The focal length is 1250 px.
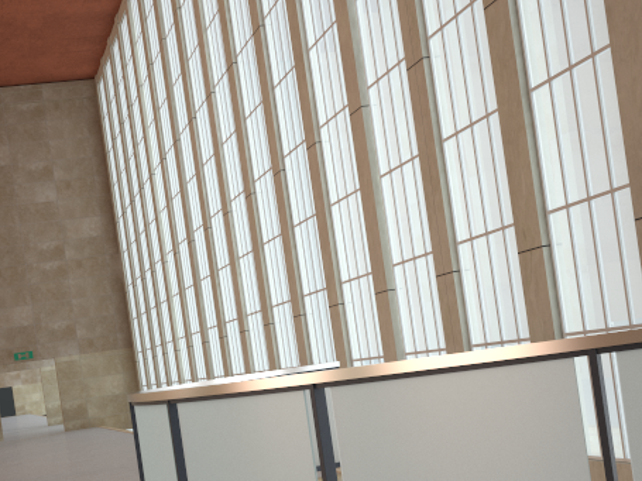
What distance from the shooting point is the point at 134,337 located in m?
61.6

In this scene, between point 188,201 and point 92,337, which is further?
point 92,337

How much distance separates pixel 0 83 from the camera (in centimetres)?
6158

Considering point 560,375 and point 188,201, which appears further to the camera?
point 188,201

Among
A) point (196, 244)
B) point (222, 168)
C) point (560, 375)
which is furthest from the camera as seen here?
point (196, 244)

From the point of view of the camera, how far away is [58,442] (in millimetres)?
48515

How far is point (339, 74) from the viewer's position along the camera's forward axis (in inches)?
1003

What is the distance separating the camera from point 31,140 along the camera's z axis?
62.4m

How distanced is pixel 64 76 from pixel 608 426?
5710cm

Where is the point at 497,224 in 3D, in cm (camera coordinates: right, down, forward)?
(263, -21, 1899)

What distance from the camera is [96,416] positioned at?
61403 mm

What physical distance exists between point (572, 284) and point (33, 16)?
39.3 metres

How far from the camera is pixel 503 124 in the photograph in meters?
18.1

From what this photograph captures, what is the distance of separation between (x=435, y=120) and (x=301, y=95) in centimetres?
760

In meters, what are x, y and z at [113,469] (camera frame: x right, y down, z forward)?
(-4.75, 5.22, 28.06)

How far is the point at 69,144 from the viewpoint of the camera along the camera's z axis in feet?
206

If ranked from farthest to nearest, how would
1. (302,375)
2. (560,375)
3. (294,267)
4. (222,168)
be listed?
(222,168) > (294,267) > (302,375) > (560,375)

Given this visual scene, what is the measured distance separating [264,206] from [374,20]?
10.4 m

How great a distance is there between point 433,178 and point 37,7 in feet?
111

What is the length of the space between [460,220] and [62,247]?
44380mm

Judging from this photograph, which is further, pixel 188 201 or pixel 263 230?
pixel 188 201

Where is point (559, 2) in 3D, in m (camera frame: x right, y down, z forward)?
(3.02, -3.01, 16.52)

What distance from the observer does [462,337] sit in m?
20.4
